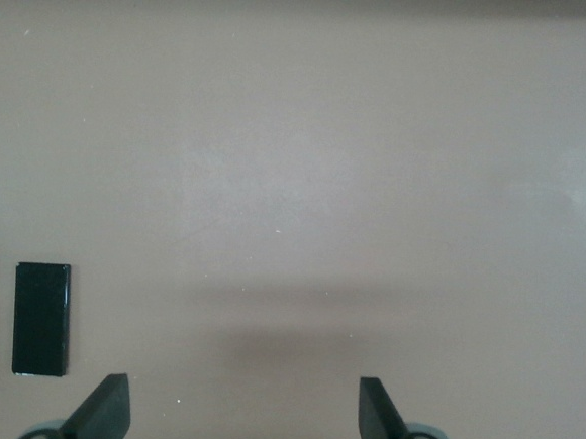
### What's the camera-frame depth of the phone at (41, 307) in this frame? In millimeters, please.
The phone at (41, 307) is at a depth of 539mm.

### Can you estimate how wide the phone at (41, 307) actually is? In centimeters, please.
In reality, the phone at (41, 307) is 7.6cm wide.

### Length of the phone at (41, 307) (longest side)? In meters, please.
The longest side of the phone at (41, 307) is approximately 0.157m.

